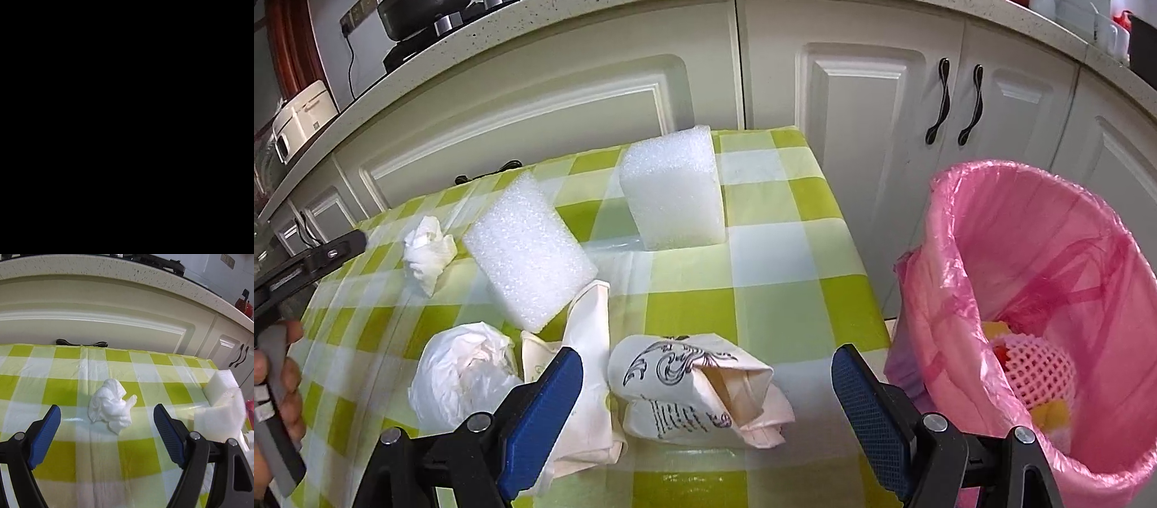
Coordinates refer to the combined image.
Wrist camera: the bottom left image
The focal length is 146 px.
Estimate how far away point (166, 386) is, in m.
0.280
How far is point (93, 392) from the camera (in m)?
0.242
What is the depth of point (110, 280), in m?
0.251
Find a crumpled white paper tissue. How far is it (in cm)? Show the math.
Pixel: (110, 410)
Endpoints: (92, 395), (130, 413)
Size in the image = √((130 - 92)² + (413 - 395)²) = 42 px
Actual size ≈ 5.5 cm
Depth = focal length · actual size / size in the image = 146 · 5.5 / 42 = 19.1 cm
